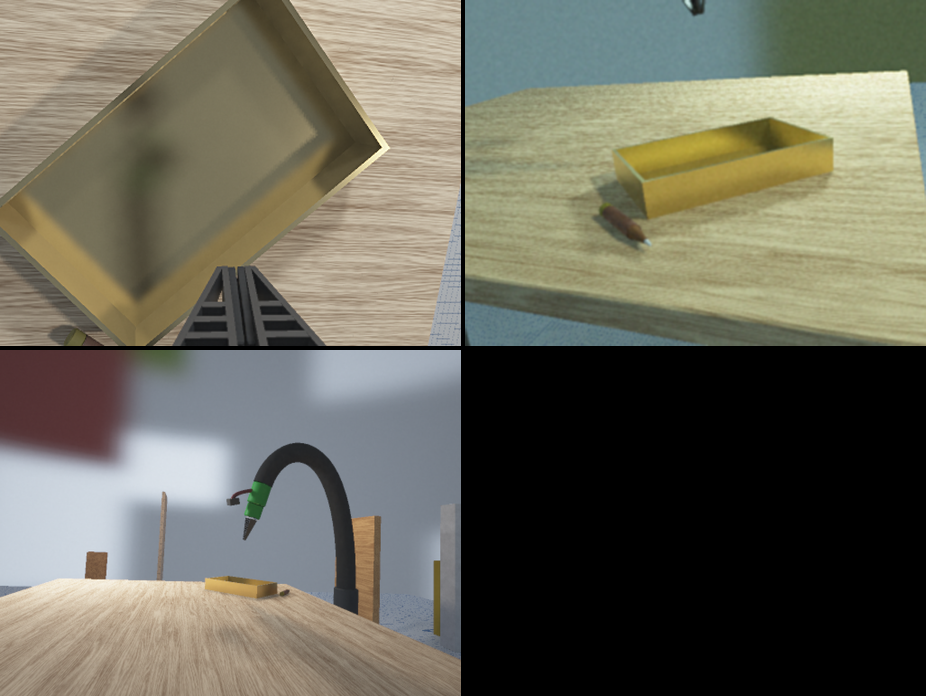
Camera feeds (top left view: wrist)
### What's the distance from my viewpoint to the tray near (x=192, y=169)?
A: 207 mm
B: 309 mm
B: 309 mm

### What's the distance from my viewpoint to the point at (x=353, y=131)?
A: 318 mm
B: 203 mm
A: 318 mm

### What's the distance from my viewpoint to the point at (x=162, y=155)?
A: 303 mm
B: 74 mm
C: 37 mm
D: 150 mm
A: 303 mm

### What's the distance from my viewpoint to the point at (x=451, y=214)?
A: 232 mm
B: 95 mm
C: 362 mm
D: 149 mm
C: 362 mm

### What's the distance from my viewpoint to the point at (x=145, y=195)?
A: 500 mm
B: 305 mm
B: 305 mm

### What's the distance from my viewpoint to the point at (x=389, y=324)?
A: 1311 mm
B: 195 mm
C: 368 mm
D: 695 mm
C: 368 mm

